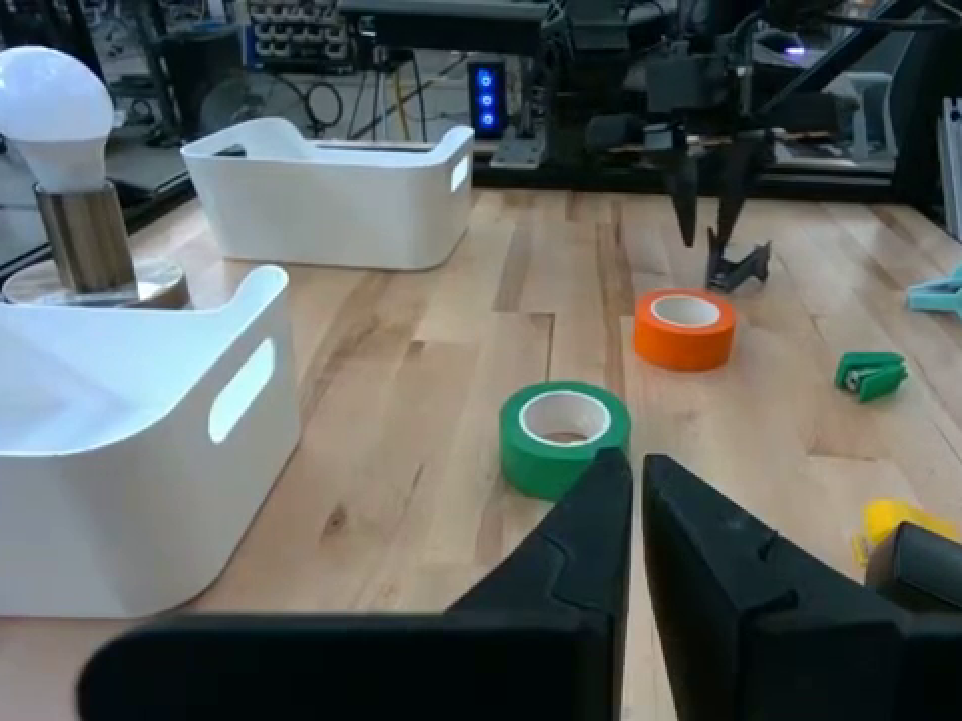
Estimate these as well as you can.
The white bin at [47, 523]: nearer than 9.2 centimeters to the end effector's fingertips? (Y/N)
N.
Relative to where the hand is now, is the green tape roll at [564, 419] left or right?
Left.
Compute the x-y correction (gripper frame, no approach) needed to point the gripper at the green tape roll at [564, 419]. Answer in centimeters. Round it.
2 centimeters to the left, 8 centimeters down.
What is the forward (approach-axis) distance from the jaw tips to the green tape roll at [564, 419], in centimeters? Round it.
20 centimeters.
